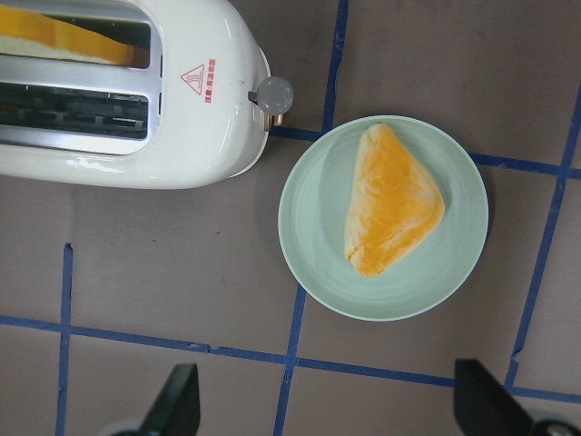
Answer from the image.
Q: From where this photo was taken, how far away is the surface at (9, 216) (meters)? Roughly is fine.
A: About 0.43 m.
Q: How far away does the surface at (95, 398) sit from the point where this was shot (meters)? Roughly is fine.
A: 0.46 m.
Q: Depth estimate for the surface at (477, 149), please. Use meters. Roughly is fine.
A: About 0.40 m from the camera.
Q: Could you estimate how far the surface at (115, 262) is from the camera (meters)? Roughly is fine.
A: That's 0.43 m.
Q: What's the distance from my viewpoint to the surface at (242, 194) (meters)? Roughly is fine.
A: That's 0.42 m.
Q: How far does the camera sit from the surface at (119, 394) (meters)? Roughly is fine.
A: That's 0.46 m.
